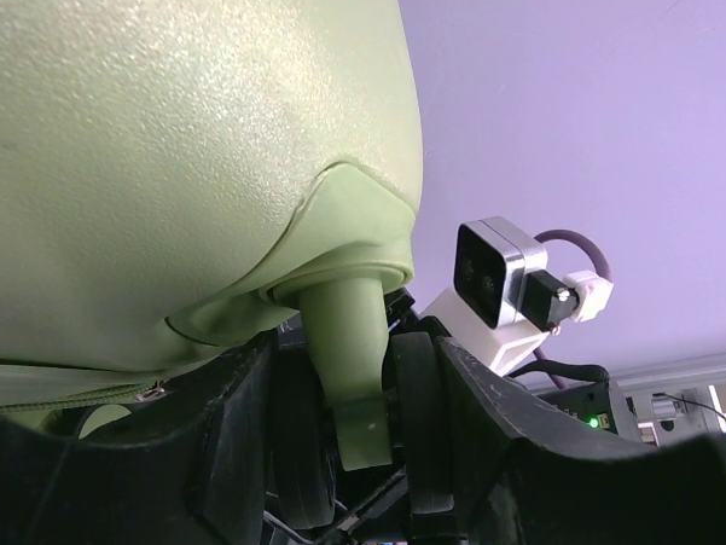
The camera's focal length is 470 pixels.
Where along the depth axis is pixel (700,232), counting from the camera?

55.4 centimeters.

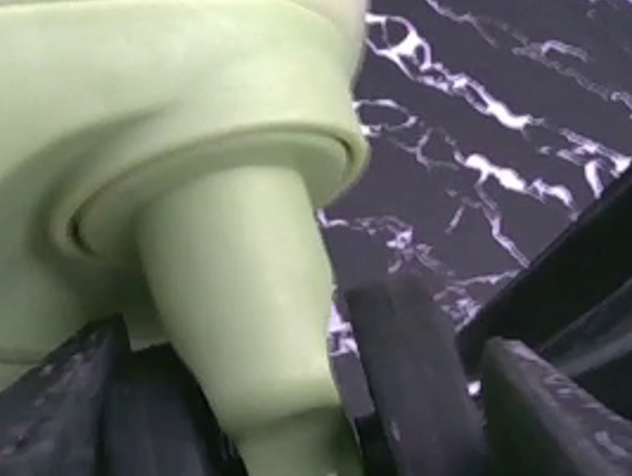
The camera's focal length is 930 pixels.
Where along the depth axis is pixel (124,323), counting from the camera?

13.8 centimeters.

